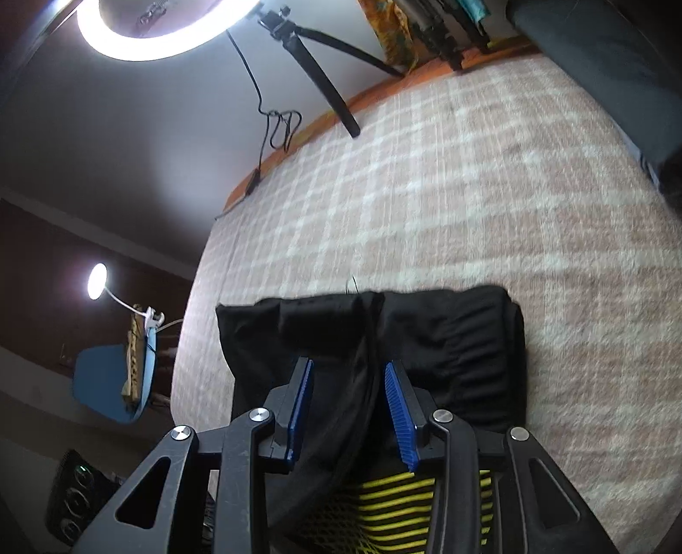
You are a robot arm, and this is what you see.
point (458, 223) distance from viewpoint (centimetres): 16
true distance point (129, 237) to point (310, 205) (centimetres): 169
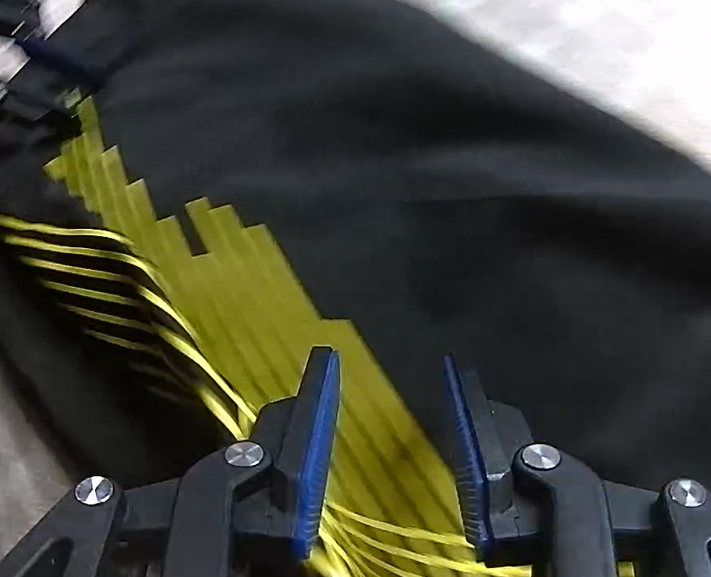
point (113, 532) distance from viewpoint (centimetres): 6
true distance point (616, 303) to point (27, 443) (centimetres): 22
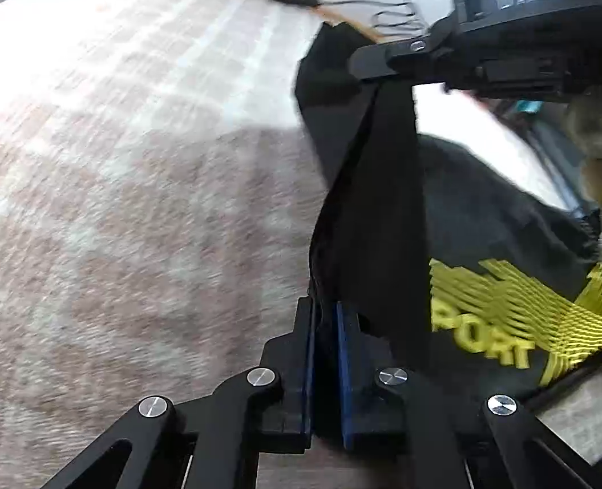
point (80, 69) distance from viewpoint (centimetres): 17
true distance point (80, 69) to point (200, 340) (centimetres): 19
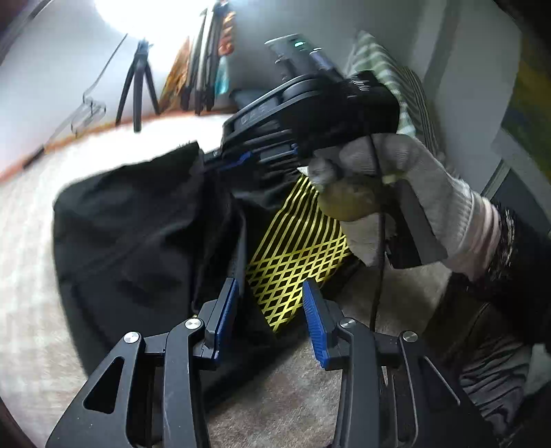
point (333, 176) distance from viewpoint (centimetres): 14
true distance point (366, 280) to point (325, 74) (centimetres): 19
